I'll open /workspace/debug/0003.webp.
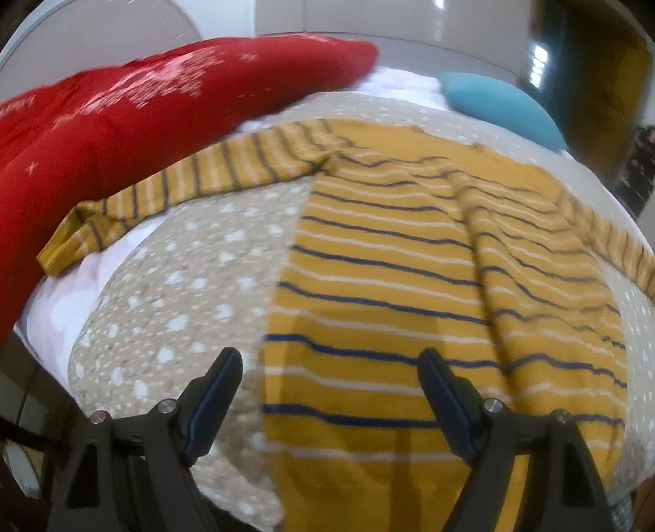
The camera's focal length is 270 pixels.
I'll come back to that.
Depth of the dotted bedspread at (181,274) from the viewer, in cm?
Approximately 19.5 cm.

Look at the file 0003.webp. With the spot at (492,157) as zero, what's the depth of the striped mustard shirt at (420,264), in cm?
Approximately -13.9 cm.

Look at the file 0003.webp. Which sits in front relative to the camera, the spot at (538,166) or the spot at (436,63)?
The spot at (538,166).

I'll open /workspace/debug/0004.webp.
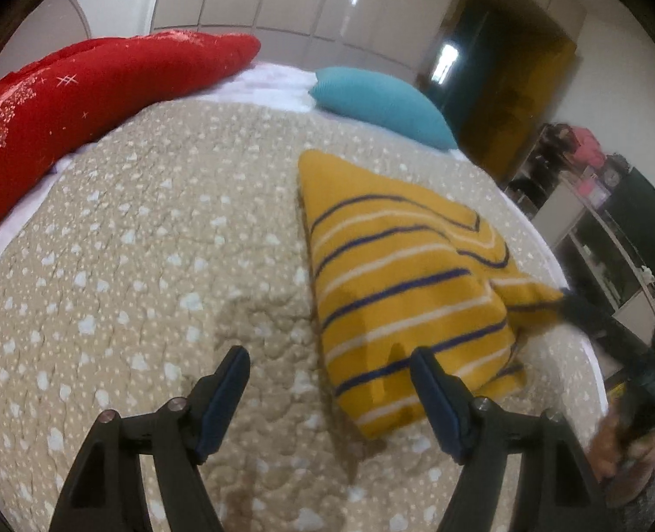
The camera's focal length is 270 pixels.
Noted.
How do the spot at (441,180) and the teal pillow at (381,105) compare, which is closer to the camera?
The spot at (441,180).

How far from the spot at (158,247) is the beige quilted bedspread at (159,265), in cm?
Approximately 2.2 cm.

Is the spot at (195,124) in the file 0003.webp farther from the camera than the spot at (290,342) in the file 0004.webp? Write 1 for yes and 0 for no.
1

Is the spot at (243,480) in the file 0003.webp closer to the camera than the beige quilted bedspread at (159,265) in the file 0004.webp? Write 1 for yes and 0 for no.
1

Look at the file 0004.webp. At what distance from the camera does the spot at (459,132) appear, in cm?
Approximately 286.1 cm.

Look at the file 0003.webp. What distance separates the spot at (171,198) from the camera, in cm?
Approximately 26.0 cm.

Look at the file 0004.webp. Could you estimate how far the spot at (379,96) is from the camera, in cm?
Approximately 59.0 cm.

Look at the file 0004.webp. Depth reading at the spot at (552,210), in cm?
Approximately 134.1 cm.

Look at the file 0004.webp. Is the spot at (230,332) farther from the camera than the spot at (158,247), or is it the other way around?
The spot at (158,247).

